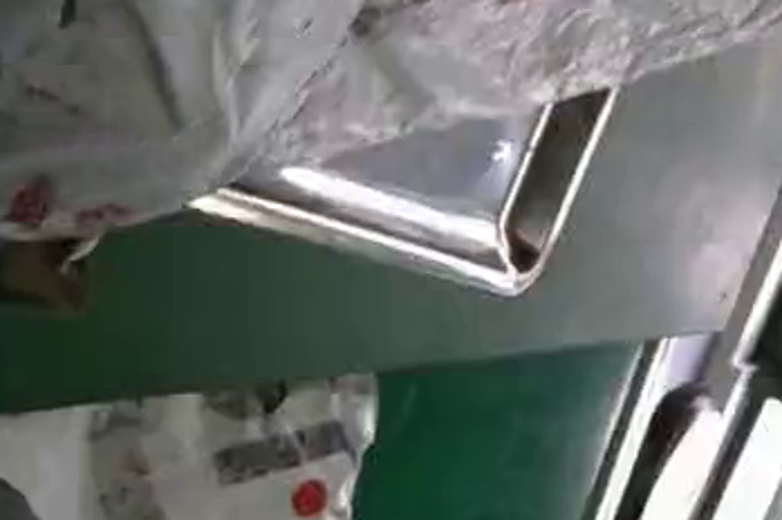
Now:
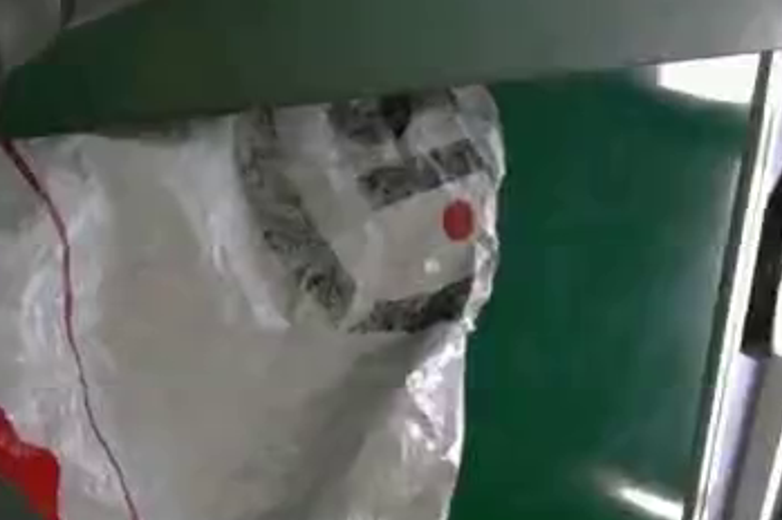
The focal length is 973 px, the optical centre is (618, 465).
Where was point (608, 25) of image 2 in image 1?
[498, 319]
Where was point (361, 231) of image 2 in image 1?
[202, 506]
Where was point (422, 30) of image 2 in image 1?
[307, 327]
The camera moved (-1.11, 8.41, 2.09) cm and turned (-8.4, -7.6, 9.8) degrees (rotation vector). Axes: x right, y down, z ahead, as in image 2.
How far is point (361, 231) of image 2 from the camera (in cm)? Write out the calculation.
Same point in image 1: (202, 506)
Lens distortion: small
Corrected for the turn = (202, 506) rotated by (8.4, 7.6, -9.8) degrees = (347, 421)
Shift in y = 421 - 231 = 190 px
Pixels from centre = 421 - 465 = -44 px
Depth = (focal length * move down - pixels from centre * move ahead) / shift = (973 * 8.41 - (-44) * 2.09) / 190 = (8182.93 - (-91.96)) / 190 = 8274.89 / 190 = 43.6 cm
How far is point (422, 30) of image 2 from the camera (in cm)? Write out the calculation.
Same point in image 1: (307, 327)
Lens distortion: small
Corrected for the turn = (307, 327) rotated by (8.4, 7.6, -9.8) degrees = (407, 230)
Shift in y = 230 - 30 = 200 px
Pixels from centre = 230 - 465 = -235 px
Depth = (focal length * move down - pixels from centre * move ahead) / shift = (973 * 8.41 - (-235) * 2.09) / 200 = (8182.93 - (-491.15)) / 200 = 8674.08 / 200 = 43.4 cm
